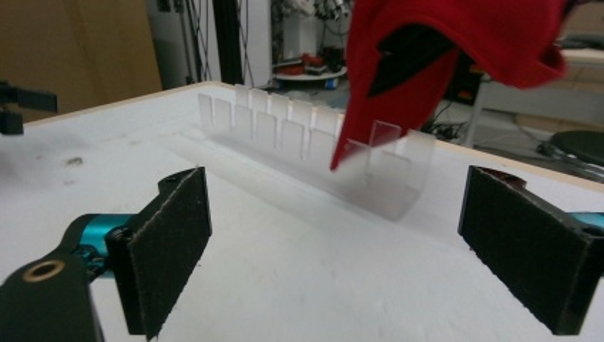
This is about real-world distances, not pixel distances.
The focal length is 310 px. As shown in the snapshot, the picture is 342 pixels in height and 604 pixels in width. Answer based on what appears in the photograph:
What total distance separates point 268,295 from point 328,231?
8.3 centimetres

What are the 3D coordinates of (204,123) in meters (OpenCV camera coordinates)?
(-0.136, -0.066, 0.434)

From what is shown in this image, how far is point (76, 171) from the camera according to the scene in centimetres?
36.7

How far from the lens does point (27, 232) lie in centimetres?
27.3

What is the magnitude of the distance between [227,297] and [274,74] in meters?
3.010

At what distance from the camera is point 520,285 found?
7.7cm

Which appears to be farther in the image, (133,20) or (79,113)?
(133,20)

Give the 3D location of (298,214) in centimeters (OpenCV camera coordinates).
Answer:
(-0.3, 4.2, 29.9)

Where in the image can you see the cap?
[455,43]

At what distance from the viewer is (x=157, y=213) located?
70 mm

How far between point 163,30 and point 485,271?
2520 mm

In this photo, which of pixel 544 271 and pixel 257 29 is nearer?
pixel 544 271

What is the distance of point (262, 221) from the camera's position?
290mm

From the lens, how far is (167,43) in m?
2.241

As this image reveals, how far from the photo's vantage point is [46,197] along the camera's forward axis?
12.60 inches

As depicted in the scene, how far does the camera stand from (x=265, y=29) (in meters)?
2.724

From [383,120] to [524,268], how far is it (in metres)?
0.242

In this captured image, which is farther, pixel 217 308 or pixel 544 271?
pixel 217 308
